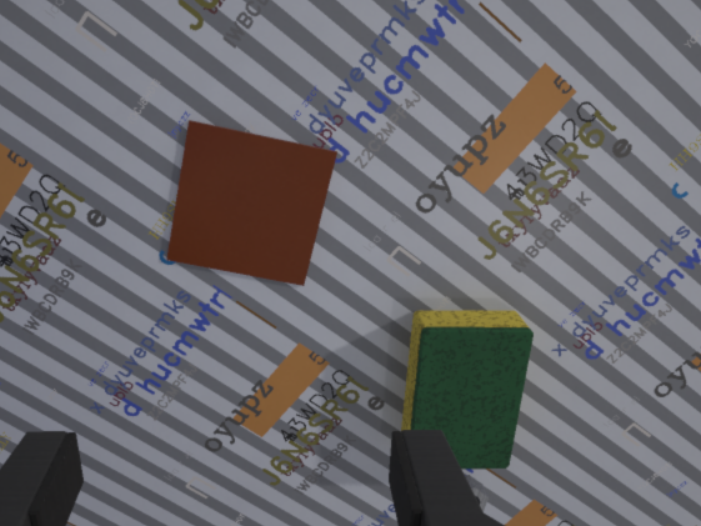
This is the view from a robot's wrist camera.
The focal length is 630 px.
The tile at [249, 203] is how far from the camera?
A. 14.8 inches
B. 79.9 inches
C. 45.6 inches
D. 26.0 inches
A
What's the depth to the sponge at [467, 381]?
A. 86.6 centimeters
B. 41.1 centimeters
B
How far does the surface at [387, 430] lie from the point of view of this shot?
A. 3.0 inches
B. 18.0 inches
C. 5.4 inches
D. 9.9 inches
B
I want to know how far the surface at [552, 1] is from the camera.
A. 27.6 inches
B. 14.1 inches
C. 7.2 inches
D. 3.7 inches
B
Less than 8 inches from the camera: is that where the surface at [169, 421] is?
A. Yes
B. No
B
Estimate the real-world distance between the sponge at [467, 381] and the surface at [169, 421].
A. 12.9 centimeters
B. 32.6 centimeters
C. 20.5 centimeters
C
